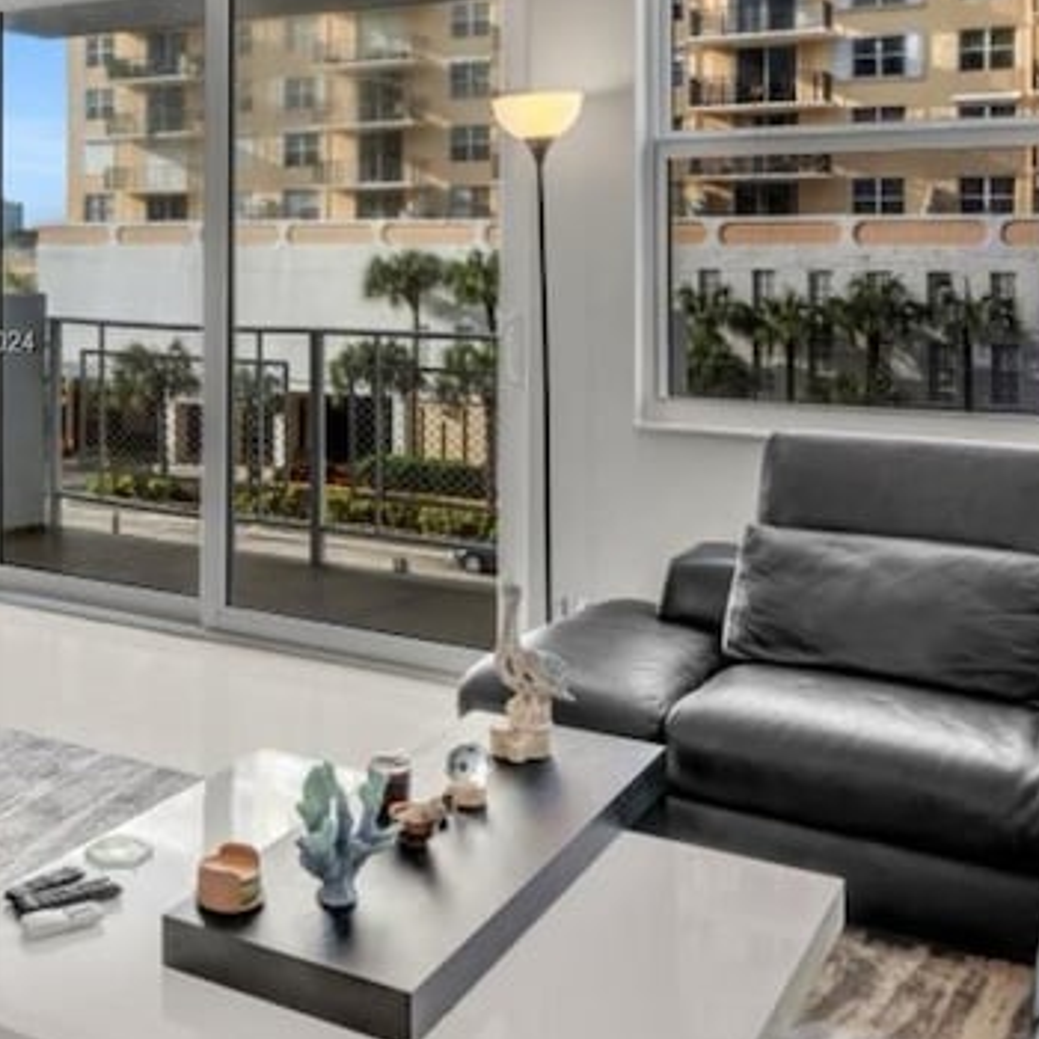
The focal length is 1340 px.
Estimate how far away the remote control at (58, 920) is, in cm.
193.2
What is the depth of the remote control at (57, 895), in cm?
200.4
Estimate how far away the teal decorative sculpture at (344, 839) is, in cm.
189.5
